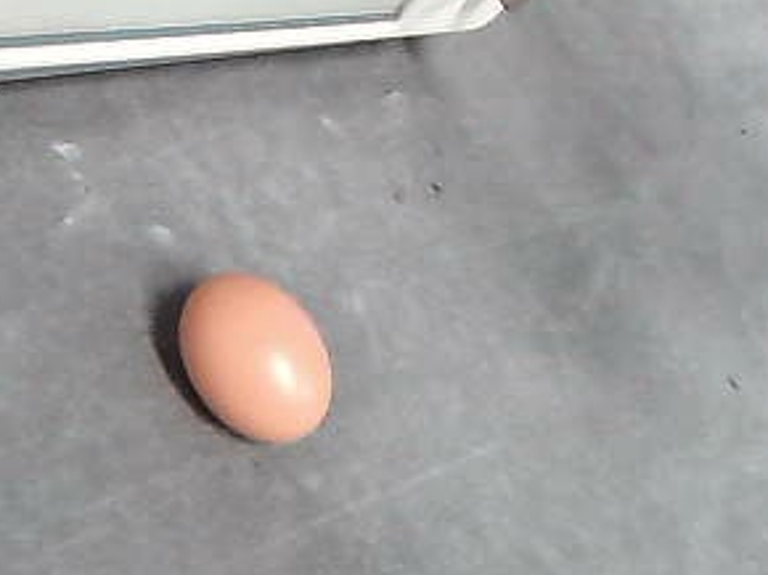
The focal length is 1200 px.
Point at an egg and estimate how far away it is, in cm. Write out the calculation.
Location: (255, 359)
Endpoints: (214, 276), (296, 439)
Apparent size = √((296 − 214)² + (439 − 276)²) = 182 px
Actual size ≈ 6.0 cm
Distance from the camera = focal length × actual size ÷ apparent size = 1200 × 6.0 ÷ 182 = 39.6 cm
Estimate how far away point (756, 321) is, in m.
0.58
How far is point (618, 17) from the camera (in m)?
0.66
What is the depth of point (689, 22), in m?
0.70
